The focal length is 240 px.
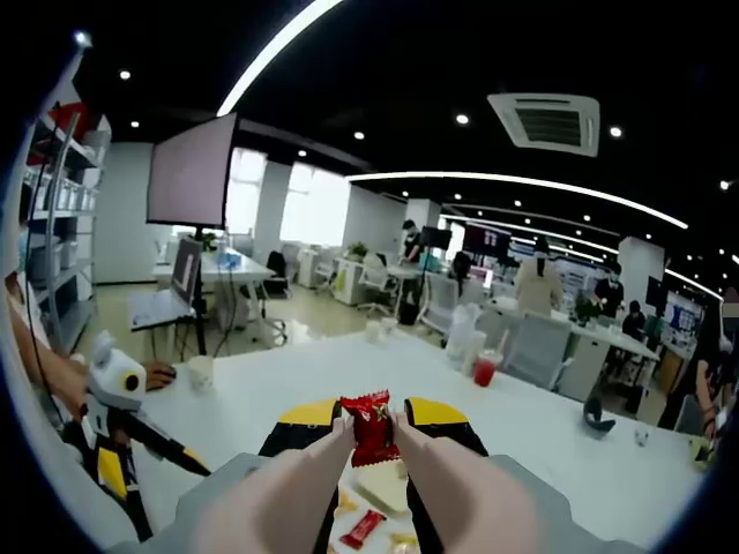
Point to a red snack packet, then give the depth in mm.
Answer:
(372, 425), 112 mm

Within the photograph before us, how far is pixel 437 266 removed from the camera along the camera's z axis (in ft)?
13.622

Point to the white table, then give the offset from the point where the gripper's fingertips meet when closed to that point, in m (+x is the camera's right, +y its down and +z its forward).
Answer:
(266, 387), offset (-0.313, 0.229, 0.471)

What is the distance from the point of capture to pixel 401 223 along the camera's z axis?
7.151 metres

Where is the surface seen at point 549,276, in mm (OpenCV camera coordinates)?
(1668, -94, 1898)

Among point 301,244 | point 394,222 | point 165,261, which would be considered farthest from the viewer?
point 394,222

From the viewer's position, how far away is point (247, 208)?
13.992 ft

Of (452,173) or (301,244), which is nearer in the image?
(452,173)

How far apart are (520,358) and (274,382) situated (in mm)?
1694

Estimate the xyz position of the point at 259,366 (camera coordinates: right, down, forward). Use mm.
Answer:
(-364, 255, 688)

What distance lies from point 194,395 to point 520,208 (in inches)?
256.41

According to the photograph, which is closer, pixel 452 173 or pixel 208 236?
pixel 208 236

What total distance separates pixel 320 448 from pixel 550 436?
0.788 m

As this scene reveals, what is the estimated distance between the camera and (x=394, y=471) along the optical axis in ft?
1.288

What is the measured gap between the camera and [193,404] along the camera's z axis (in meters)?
0.428

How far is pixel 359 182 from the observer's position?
589.5cm

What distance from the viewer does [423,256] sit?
4262 millimetres

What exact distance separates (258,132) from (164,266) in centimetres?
286.6

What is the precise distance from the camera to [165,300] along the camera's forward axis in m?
0.722
